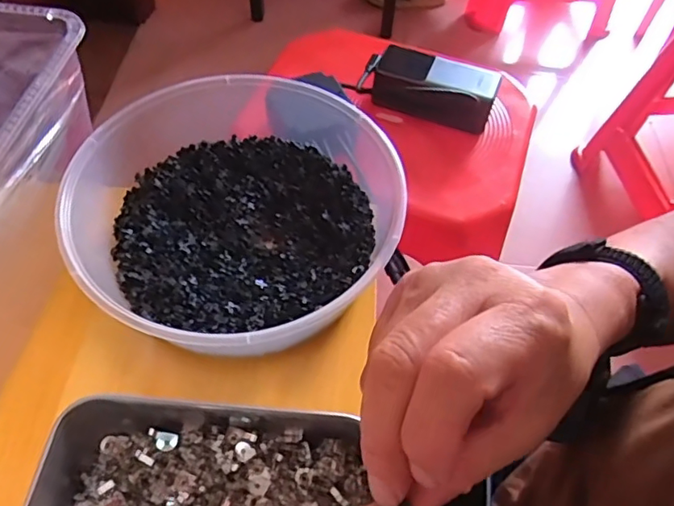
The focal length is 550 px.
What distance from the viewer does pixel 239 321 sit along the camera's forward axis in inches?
15.34

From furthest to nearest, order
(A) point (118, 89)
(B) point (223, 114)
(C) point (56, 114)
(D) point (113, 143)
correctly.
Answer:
(A) point (118, 89) > (B) point (223, 114) > (D) point (113, 143) > (C) point (56, 114)

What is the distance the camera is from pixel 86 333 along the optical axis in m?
0.406

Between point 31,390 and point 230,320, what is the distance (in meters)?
0.150

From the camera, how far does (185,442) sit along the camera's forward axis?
349mm

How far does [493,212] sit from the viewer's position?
53.5 cm

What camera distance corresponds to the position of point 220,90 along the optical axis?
45.9cm

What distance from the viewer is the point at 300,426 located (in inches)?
13.42

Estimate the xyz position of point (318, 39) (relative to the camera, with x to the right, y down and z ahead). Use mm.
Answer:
(-23, -268, 685)

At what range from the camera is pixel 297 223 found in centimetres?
45.6

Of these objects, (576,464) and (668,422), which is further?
(576,464)

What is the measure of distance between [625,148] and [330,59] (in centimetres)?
70.7

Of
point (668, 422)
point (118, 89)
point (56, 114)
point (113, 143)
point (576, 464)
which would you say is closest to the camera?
point (668, 422)

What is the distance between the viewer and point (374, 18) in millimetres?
1530

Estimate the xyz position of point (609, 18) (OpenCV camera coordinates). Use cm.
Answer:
(75.2, -64.5, 150.3)

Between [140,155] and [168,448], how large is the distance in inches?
9.37

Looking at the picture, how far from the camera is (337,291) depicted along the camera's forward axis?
400 mm

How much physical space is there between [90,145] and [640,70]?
5.178ft

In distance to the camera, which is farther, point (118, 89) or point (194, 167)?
point (118, 89)

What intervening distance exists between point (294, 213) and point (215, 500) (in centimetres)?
22.7

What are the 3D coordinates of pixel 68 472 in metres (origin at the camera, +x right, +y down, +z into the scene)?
(-0.165, 0.135, 0.336)

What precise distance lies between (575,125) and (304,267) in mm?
1378

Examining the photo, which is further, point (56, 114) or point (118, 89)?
point (118, 89)
